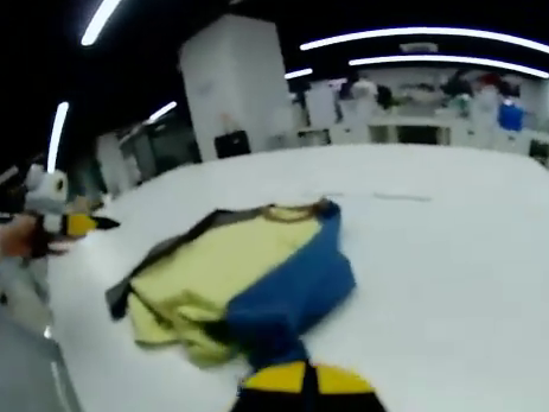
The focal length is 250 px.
I need the depth offset of the surface at (x=173, y=121) relative to the surface at (x=345, y=173), please.
[A] 4373 millimetres
[B] 6465 millimetres
[C] 2001 millimetres
[D] 2958 millimetres
Answer:
A
Compute the depth difference, the surface at (x=382, y=171) minus the surface at (x=407, y=361).
[A] 473 millimetres
[B] 221 millimetres
[C] 2178 millimetres
[D] 1015 millimetres
Answer:
A
what depth is the surface at (x=203, y=359) at
[A] 136 millimetres
[B] 199 millimetres
Answer:
B
What distance separates the surface at (x=272, y=134) from the camera?
[A] 11140 millimetres
[B] 4751 millimetres
[C] 3103 millimetres
[D] 7275 millimetres
Answer:
C
How far apart, point to point, are the surface at (x=345, y=173) and the surface at (x=407, y=361)?
[A] 202 millimetres
[B] 562 millimetres
[C] 337 millimetres
Answer:
B
Depth reading at the surface at (x=436, y=61)?
[A] 4147 millimetres
[B] 1871 millimetres
[C] 2786 millimetres
[D] 1257 millimetres
Answer:
A
